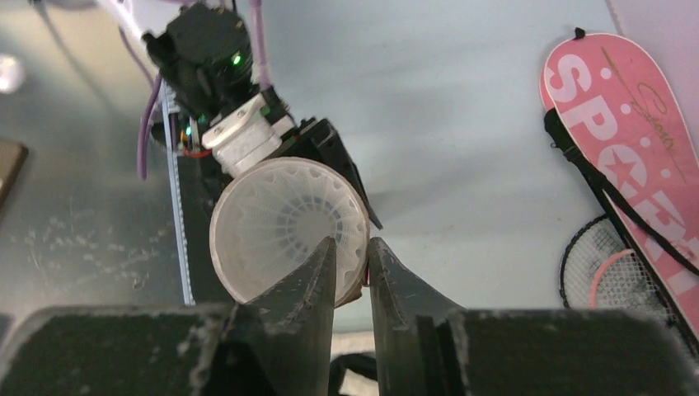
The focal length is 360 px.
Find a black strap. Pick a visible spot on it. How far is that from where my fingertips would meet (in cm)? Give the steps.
Where the fingertips would meet: pixel (350, 241), depth ≈ 14.9 cm
Black strap: pixel (554, 127), depth ≈ 60.2 cm
Forward = object depth - fingertip depth = 60.2 - 14.9 = 45.3 cm
Right of the fingertips ≈ 34.5 cm
Down from the fingertips ≈ -13.9 cm
Total distance = sqrt(forward^2 + right^2 + down^2) = sqrt(45.3^2 + 34.5^2 + (-13.9)^2) = 58.6 cm
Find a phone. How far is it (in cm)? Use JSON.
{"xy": [8, 172], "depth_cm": 48.7}
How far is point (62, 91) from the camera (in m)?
0.53
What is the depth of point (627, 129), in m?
0.62
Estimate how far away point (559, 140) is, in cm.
60.0
